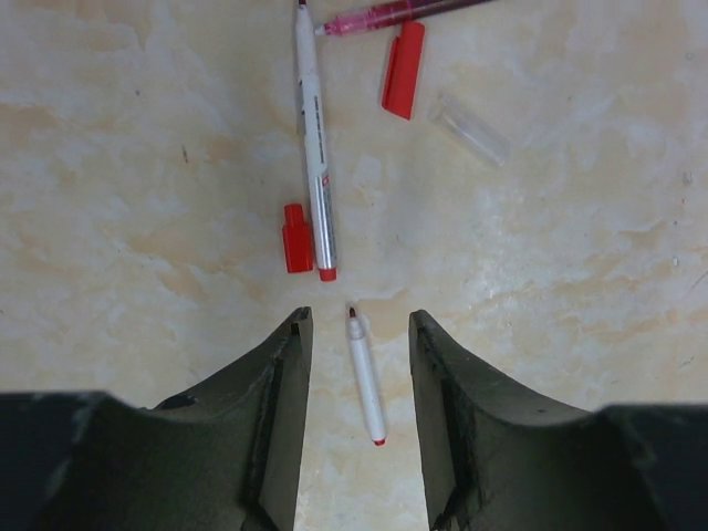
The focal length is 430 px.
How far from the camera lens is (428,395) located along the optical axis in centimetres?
10.3

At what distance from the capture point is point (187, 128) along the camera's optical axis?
207mm

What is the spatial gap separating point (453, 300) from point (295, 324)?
0.133 m

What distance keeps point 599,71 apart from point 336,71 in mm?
131

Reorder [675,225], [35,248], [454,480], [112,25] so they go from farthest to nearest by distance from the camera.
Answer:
[675,225] > [35,248] > [112,25] > [454,480]

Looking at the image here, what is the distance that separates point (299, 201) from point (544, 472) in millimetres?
189

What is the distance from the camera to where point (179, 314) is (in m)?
0.232

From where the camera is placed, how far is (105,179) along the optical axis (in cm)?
21.0

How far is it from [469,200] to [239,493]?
0.629ft

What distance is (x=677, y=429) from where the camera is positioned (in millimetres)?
32

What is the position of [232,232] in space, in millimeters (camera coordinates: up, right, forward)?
(17, -65, 222)

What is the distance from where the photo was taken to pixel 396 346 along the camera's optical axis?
24.7 cm

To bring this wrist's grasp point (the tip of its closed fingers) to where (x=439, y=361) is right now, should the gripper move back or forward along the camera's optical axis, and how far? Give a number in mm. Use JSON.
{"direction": "back", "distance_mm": 51}

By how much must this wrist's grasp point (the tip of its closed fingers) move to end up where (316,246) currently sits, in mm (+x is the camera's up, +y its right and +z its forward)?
(29, -23, 70)

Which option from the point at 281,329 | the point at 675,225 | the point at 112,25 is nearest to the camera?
the point at 281,329

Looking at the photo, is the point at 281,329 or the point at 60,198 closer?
the point at 281,329

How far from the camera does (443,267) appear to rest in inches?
9.27

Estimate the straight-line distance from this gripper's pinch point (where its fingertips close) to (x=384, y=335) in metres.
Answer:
0.098

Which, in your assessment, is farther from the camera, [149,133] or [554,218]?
[554,218]

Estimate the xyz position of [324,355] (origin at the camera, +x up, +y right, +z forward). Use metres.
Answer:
(-0.051, -0.020, 0.245)

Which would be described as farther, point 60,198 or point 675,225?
point 675,225

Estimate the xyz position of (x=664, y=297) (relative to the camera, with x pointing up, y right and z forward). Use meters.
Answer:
(-0.018, 0.179, 0.251)

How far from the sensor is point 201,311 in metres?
0.232

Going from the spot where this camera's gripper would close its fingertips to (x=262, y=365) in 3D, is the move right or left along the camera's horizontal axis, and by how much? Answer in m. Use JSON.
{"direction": "left", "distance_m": 0.022}

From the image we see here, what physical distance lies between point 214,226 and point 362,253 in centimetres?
7.8

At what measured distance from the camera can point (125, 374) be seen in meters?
0.239

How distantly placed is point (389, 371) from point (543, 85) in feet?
0.564
